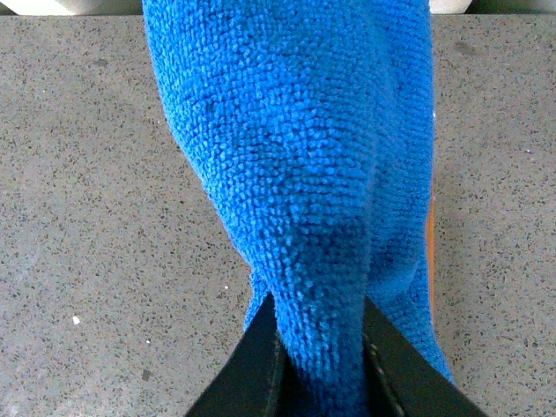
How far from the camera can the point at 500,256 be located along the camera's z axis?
241 millimetres

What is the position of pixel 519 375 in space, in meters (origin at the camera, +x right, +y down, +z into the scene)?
(0.159, 0.110, 0.228)

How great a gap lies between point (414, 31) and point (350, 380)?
0.354 feet

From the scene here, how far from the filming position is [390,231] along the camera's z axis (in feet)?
0.363

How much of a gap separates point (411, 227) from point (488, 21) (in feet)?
0.817

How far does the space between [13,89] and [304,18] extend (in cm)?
32.9

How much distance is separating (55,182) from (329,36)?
282 millimetres

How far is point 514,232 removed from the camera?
0.798 ft

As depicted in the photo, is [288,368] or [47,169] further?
[47,169]

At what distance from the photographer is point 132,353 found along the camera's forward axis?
0.255 metres

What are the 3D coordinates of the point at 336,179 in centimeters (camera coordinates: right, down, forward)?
(1.1, -0.6, 6.8)

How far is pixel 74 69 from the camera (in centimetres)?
30.0

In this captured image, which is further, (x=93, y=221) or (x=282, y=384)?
(x=93, y=221)

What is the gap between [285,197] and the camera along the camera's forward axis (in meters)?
0.068

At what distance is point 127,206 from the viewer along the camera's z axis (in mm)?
275

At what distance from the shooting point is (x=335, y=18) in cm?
8.4

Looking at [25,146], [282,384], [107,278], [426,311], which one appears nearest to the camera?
[282,384]

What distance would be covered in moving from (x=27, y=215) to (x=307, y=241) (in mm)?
300

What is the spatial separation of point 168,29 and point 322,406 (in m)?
0.088

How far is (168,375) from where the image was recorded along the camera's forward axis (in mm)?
250

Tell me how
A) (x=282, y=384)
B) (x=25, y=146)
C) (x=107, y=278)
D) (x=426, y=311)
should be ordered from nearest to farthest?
(x=282, y=384) → (x=426, y=311) → (x=107, y=278) → (x=25, y=146)

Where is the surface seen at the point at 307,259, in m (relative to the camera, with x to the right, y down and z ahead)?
(0.006, 0.010, 0.066)

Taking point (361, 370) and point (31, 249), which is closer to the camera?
point (361, 370)
